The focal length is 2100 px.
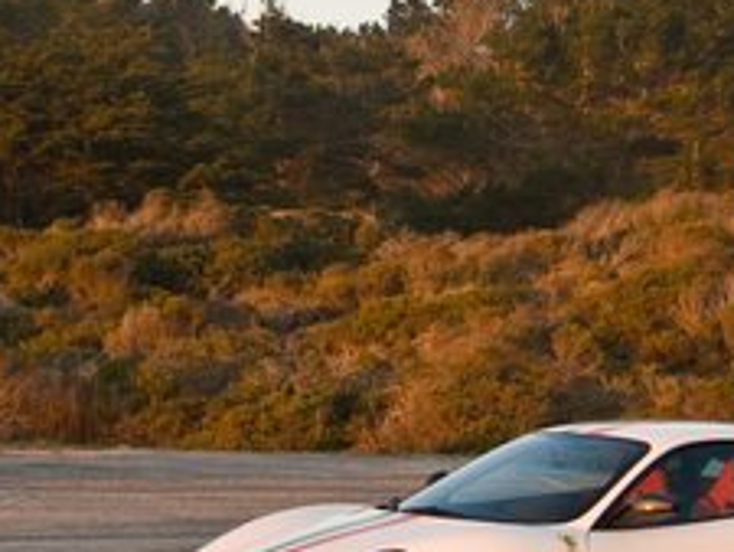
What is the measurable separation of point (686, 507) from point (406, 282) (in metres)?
31.6

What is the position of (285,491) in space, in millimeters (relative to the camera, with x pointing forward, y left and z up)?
(18491, 715, -1882)

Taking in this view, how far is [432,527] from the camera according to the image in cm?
913

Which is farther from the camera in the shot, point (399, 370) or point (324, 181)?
point (324, 181)

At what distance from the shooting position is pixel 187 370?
99.3 ft

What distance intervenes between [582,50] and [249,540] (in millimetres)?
55655

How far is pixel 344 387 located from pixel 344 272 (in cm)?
1259

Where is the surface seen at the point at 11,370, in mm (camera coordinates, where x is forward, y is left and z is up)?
(28293, 4781, -1270)

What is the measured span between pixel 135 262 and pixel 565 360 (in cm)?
1180

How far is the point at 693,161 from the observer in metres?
61.5

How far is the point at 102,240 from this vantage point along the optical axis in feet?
140

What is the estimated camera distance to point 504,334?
32586mm

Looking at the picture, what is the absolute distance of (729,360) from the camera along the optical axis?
34144 mm

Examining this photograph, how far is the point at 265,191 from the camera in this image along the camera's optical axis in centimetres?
5783

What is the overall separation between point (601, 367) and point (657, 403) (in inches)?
138

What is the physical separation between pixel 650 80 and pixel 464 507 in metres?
56.5

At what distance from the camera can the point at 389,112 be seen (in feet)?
212

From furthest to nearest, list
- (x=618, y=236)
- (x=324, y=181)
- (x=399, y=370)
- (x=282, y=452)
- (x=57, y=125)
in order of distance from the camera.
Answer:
(x=324, y=181), (x=57, y=125), (x=618, y=236), (x=399, y=370), (x=282, y=452)

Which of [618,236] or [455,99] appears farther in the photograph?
[455,99]

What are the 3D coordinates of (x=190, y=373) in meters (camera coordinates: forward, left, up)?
(30.15, 2.52, -1.40)

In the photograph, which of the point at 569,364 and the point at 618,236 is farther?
the point at 618,236

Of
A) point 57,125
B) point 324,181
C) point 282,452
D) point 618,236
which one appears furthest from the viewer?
point 324,181

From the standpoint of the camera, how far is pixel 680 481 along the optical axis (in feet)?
31.3
